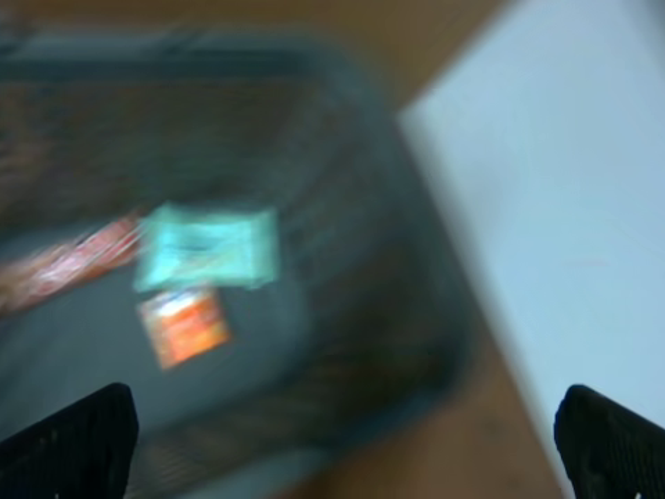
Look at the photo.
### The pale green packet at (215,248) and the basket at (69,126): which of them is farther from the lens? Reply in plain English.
In terms of distance to the camera, between the pale green packet at (215,248) and the basket at (69,126) the larger belongs to the pale green packet.

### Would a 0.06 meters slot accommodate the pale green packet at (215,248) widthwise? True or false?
False

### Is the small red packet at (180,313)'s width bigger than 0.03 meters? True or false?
True

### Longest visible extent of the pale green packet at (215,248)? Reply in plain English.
The object referred to as the pale green packet at (215,248) is roughly 0.153 meters long.

